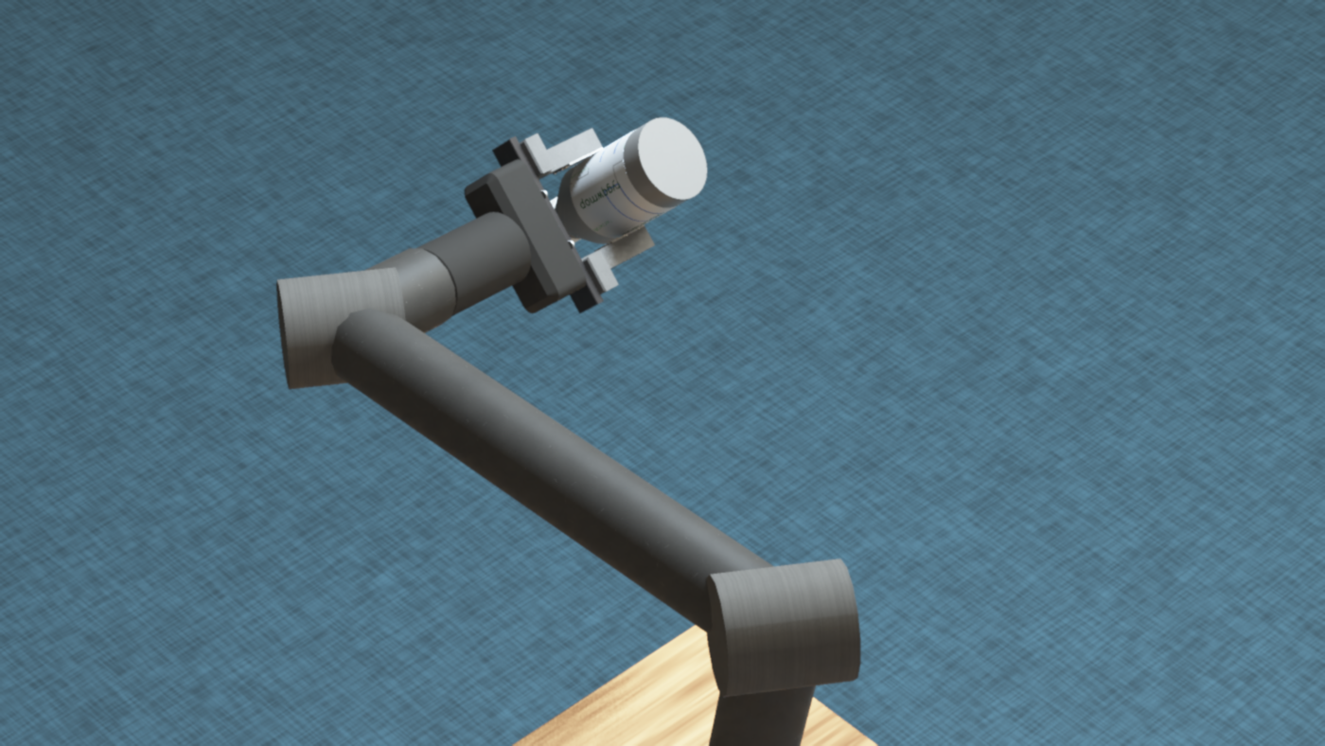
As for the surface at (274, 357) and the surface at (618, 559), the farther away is the surface at (274, 357).
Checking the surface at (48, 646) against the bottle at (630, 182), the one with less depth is the bottle at (630, 182).
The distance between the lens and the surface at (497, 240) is 2.18 metres.
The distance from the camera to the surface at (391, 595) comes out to 3.39 metres.
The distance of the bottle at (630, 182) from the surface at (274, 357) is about 1.45 metres.
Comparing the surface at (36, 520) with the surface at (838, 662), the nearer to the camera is the surface at (838, 662).
